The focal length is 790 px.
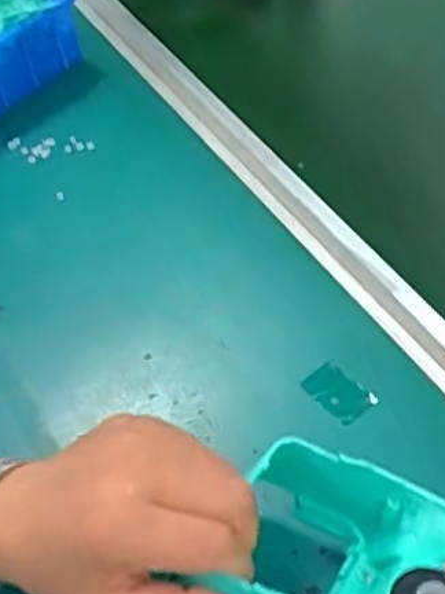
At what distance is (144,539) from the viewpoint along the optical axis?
0.29 m

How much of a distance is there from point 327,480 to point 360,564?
0.134 feet

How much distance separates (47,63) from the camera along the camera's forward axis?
637mm

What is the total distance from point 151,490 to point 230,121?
1.169ft

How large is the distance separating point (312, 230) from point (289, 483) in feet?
0.72

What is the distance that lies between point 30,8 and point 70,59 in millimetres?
42

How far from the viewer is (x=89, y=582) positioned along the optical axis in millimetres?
309

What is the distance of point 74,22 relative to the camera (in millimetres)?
625

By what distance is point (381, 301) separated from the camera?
0.49 m

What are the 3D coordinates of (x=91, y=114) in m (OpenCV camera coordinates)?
(-0.093, -0.128, 0.607)

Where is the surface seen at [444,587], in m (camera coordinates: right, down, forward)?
(0.091, 0.119, 0.306)

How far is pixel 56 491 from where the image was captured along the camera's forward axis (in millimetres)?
316

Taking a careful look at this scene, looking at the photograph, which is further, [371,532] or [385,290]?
[385,290]

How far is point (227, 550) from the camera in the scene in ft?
0.97

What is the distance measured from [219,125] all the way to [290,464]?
0.31m

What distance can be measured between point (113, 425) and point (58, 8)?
0.39 metres

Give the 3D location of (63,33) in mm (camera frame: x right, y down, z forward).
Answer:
(-113, -186, 622)

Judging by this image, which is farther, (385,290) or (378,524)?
(385,290)

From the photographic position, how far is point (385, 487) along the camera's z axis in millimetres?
338

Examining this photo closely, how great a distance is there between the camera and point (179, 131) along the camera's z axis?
573 millimetres
